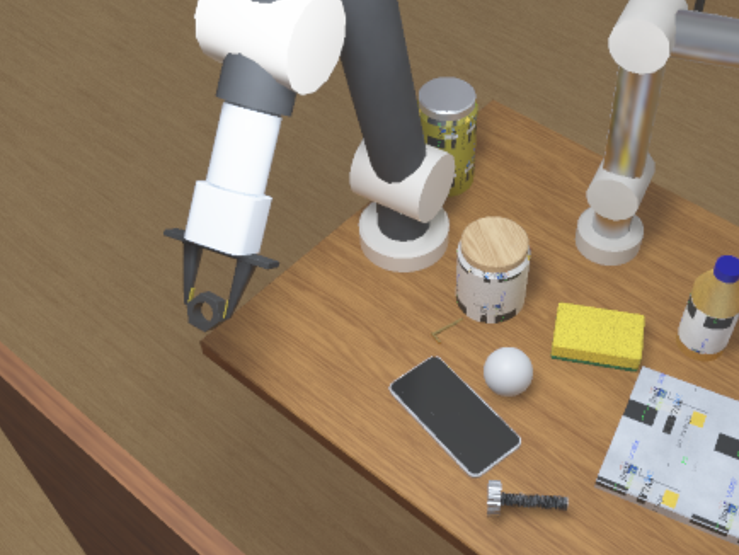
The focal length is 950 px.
The ball seen at [508, 371] is at a depth of 105.1 centimeters.
The spot at pixel [687, 68] has a depth from the camera of 277.0 centimeters.
The estimated depth of the bottle seen at [712, 310] from the camera is 104.0 centimeters.
Of the spot at pixel [411, 346] and the spot at pixel [475, 174], the more remote from the camera is the spot at pixel [475, 174].
Looking through the camera, the phone seen at [455, 416] is about 106.7 centimeters away.
